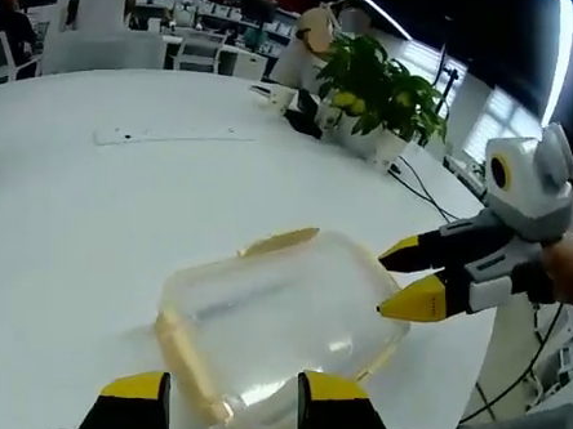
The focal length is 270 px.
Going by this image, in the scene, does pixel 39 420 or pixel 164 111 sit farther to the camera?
pixel 164 111

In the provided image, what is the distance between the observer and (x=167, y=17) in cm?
344.8

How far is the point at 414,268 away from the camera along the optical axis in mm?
223

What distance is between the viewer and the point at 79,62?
24.37 inches

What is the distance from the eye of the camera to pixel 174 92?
0.620m

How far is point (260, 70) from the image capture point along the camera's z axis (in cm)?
309.4

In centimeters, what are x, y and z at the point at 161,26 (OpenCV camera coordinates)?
(-191.2, -337.8, 355.8)

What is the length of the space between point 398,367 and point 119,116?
575 millimetres

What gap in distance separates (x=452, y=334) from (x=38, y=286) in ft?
1.625

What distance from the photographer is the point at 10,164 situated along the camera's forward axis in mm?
223

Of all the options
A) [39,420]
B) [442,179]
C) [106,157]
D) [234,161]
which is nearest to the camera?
[39,420]

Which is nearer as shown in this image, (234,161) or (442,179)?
(234,161)

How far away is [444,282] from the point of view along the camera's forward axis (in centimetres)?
15.1

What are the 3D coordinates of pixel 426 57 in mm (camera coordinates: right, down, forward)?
(3081, -3333, 4495)

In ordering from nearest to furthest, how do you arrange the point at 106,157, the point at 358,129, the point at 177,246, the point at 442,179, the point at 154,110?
the point at 177,246 < the point at 106,157 < the point at 154,110 < the point at 358,129 < the point at 442,179

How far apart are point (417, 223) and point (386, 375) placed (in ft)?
1.304

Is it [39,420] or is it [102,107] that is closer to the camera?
[39,420]

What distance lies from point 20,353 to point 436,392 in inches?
15.85

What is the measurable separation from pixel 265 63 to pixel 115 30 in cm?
272.4

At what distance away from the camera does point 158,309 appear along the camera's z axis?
186 millimetres

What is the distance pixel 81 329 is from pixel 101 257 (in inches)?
2.87

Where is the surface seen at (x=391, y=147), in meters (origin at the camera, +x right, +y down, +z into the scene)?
(0.276, -0.177, 0.660)

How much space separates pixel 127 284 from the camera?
0.190m
